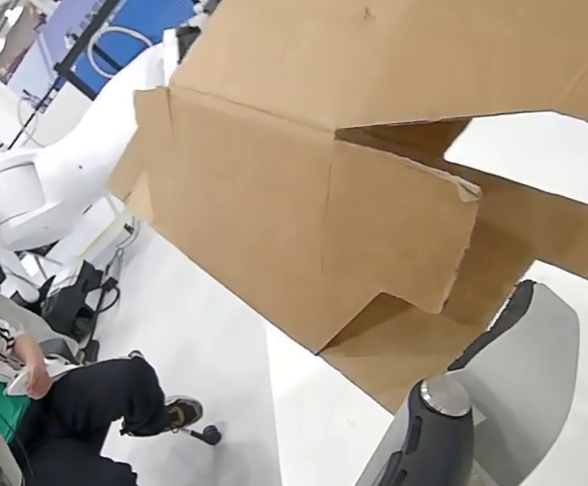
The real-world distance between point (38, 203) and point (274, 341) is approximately 328 mm.
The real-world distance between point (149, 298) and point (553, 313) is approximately 2935 mm.
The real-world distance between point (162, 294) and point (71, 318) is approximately 786 mm.
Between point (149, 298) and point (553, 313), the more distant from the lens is point (149, 298).
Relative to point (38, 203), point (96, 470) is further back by 589 mm.
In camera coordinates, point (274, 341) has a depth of 596 mm.
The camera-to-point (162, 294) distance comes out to 2740 mm.
